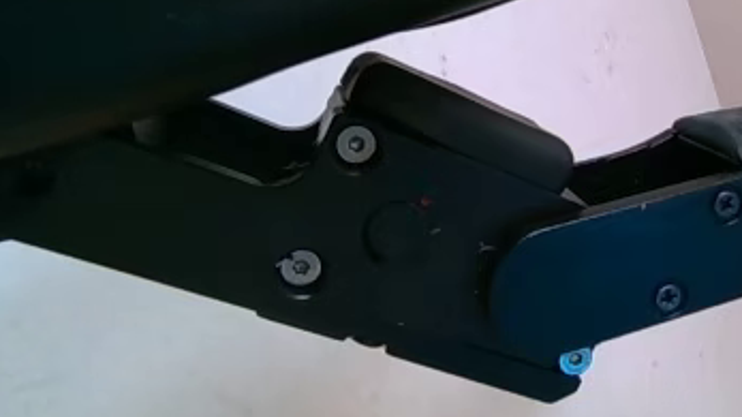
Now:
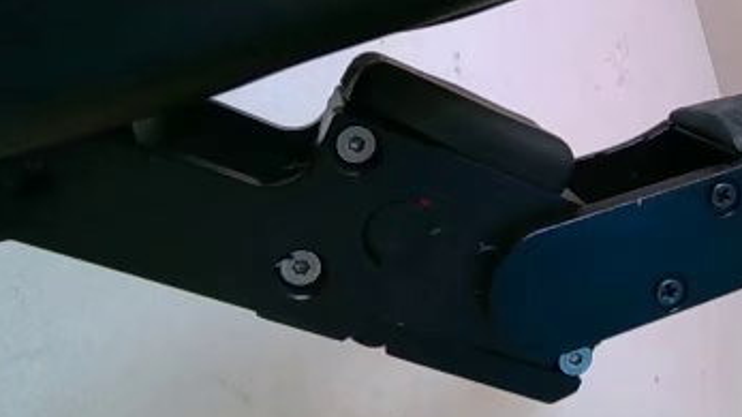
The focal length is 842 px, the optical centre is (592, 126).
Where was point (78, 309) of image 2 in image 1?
[82, 331]
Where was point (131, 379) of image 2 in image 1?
[136, 398]
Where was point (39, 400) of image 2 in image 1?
out of view
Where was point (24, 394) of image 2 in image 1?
out of view
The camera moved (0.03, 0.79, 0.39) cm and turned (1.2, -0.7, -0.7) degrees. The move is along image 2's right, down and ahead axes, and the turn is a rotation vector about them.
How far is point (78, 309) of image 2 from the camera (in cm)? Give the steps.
Match in image 1: (82, 331)
Lens distortion: small
With the camera's turn undone = (82, 331) rotated by (-1.2, 0.7, 0.7) degrees = (91, 342)
Disparity in y = 342 - 309 = 33 px
Pixels from centre = 342 - 126 = 216 px
Depth = (focal length * move down - pixels from centre * move ahead) / disparity = (842 * 0.79 - 216 * 0.39) / 33 = (665.18 - 84.24) / 33 = 580.94 / 33 = 17.6 cm
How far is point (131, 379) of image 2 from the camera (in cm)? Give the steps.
Match in image 1: (136, 398)
Lens distortion: small
With the camera's turn undone = (136, 398) rotated by (-1.2, 0.7, 0.7) degrees = (143, 410)
Disparity in y = 410 - 379 = 31 px
Pixels from centre = 410 - 126 = 284 px
Depth = (focal length * move down - pixels from centre * move ahead) / disparity = (842 * 0.79 - 284 * 0.39) / 31 = (665.18 - 110.76) / 31 = 554.42 / 31 = 17.9 cm
